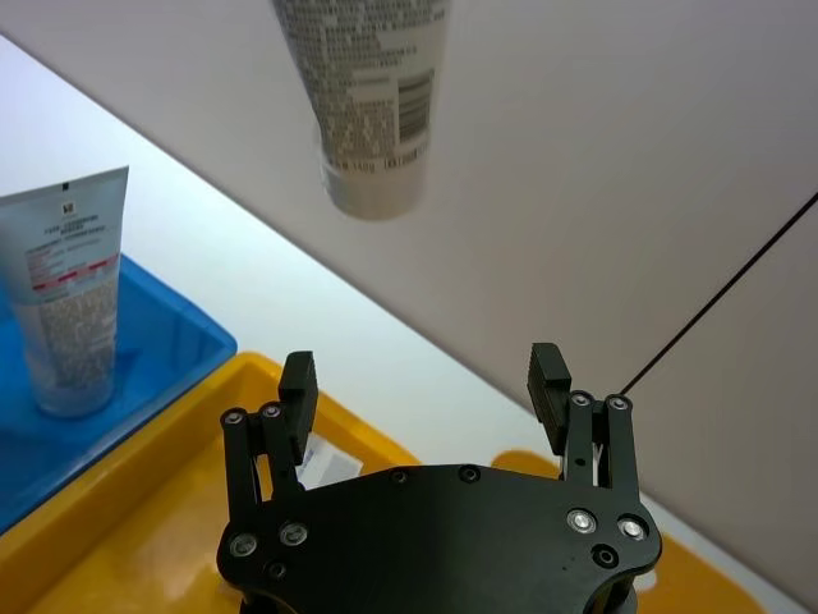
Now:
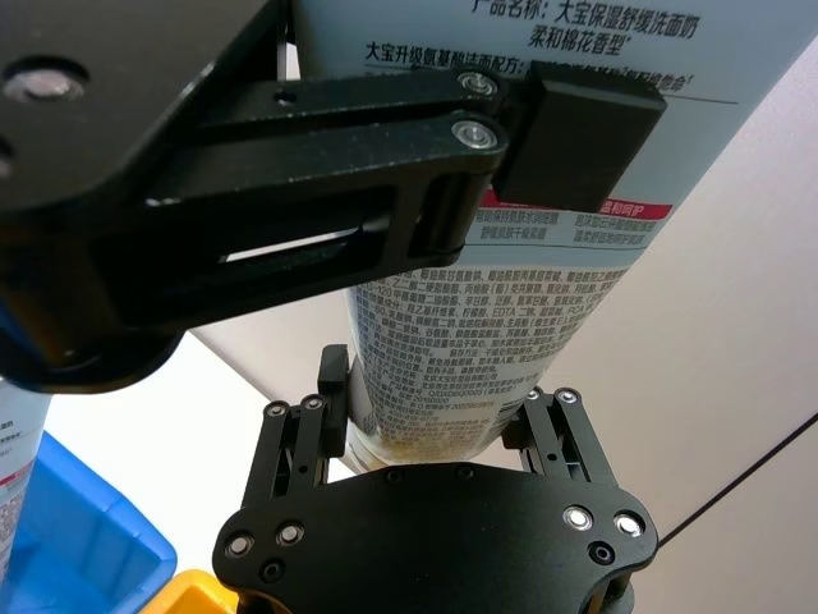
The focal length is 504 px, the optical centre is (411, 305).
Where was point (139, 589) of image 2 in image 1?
[210, 361]
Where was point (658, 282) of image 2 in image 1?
[642, 89]
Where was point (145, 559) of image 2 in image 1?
[213, 345]
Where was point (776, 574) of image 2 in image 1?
[764, 358]
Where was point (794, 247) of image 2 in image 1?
[776, 28]
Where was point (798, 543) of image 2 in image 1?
[783, 325]
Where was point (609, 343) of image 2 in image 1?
[599, 157]
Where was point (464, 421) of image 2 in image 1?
[371, 104]
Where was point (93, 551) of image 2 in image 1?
[177, 348]
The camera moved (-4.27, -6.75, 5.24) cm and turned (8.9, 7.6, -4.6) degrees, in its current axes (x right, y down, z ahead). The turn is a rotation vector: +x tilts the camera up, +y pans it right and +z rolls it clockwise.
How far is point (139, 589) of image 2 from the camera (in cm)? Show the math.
Same point in image 1: (210, 361)
Lens distortion: small
Corrected for the turn = (210, 361) rotated by (-8.9, -7.6, 4.6) degrees = (113, 428)
Disparity in y = 428 − 589 = -161 px
Pixels from centre = 428 − 305 = 123 px
Depth = (focal length × move down − pixels from centre × move ahead) ÷ disparity = (504 × (-6.75) − 123 × 5.24) ÷ (-161) = (-3402 − 644.52) ÷ (-161) = -4046.52 ÷ (-161) = 25.1 cm
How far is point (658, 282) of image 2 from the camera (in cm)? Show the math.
Same point in image 1: (642, 89)
Lens distortion: small
Corrected for the turn = (642, 89) rotated by (-8.9, -7.6, 4.6) degrees = (568, 199)
Disparity in x = 568 − 658 = -90 px
Pixels from centre = 568 − 411 = 157 px
Depth = (focal length × move right − pixels from centre × move ahead) ÷ disparity = (504 × (-4.27) − 157 × 5.24) ÷ (-90) = (-2152.08 − 822.68) ÷ (-90) = -2974.76 ÷ (-90) = 33.1 cm
